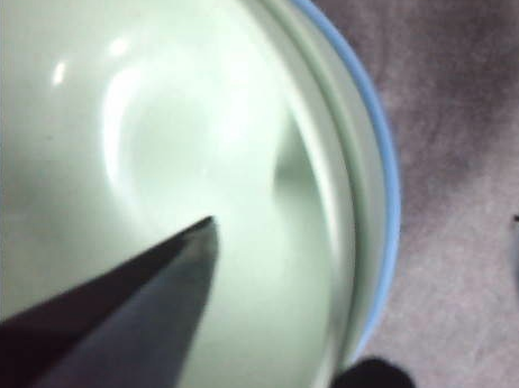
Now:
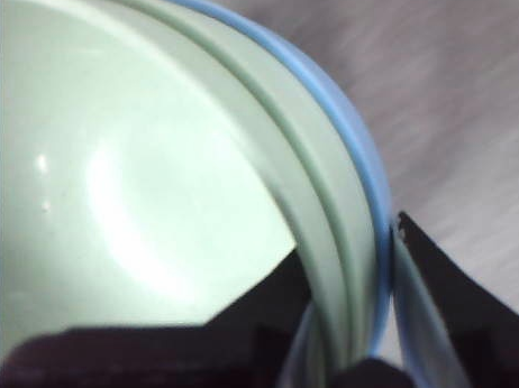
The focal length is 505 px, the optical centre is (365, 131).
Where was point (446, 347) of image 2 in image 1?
on the gripper
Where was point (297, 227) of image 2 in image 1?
moved
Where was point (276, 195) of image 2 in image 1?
moved
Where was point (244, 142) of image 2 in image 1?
moved
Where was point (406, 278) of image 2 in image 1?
on the gripper
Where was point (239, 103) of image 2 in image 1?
moved
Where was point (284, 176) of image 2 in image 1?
moved
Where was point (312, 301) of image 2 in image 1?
on the gripper
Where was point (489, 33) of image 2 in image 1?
out of view
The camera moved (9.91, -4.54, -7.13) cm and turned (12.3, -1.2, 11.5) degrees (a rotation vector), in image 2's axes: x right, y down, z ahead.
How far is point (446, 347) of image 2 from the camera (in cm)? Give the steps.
Same point in image 1: it moves with the camera, so can't triangulate
Depth ≈ 7.7 cm
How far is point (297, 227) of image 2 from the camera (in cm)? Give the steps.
Same point in image 1: it moved, so can't triangulate
Depth ≈ 8.9 cm
